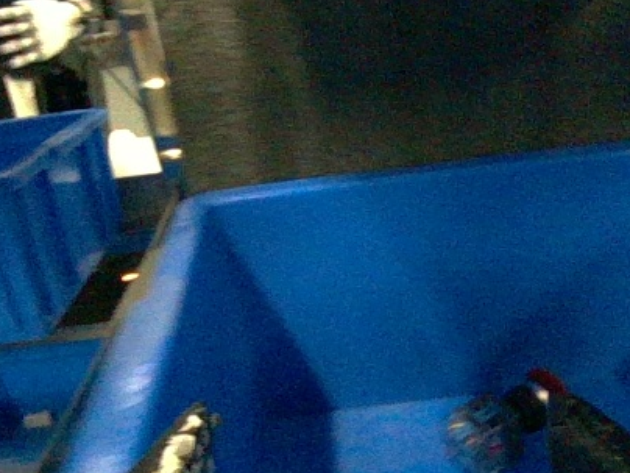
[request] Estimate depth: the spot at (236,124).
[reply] It's roughly 36.7 cm from the lens.
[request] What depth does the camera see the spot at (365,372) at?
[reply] Looks like 41.9 cm.
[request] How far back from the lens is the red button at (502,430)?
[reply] The depth is 35.4 cm.
